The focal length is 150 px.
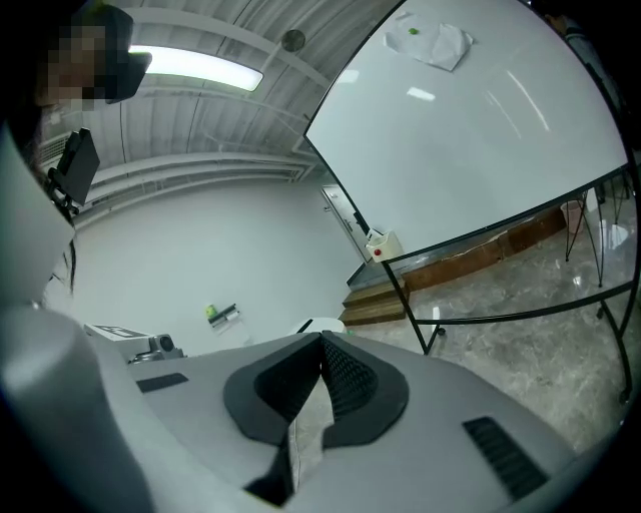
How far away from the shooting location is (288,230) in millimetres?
2228

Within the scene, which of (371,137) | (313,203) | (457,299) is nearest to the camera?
(371,137)

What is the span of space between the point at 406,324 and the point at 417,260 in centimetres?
98.0

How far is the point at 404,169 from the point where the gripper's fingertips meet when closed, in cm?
67.5

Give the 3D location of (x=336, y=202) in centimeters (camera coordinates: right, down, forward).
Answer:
(37.7, -130.4, 352.9)

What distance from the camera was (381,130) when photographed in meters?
0.494

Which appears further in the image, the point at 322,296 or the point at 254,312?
the point at 322,296

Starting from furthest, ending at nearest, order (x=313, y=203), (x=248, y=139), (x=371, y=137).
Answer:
(x=313, y=203) > (x=248, y=139) > (x=371, y=137)

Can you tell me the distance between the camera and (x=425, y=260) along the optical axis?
174.9 centimetres

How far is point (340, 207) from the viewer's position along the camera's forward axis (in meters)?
3.549

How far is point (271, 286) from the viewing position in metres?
1.704

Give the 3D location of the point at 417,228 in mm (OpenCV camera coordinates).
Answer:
(425, -122, 594)

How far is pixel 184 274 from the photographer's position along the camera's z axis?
114.9 centimetres

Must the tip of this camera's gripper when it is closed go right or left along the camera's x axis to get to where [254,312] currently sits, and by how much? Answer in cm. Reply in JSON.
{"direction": "left", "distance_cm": 67.8}

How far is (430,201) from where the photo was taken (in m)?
0.505

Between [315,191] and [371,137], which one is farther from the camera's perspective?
[315,191]

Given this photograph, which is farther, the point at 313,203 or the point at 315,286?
the point at 313,203

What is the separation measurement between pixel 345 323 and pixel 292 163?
8.865 feet

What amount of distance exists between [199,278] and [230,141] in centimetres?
175.1

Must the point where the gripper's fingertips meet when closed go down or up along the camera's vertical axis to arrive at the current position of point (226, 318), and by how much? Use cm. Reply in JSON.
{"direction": "down", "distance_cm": 50.8}

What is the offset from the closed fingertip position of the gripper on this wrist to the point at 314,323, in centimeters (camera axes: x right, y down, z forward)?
(-4.9, 62.6, 136.4)

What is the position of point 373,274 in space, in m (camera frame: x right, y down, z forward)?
(0.910, 0.300, 2.524)

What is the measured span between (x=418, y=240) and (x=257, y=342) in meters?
1.596

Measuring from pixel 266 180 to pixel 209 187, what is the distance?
97.8 centimetres

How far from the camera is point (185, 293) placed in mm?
1097

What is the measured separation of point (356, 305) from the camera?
7.233 feet

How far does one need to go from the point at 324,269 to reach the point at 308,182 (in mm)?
2031
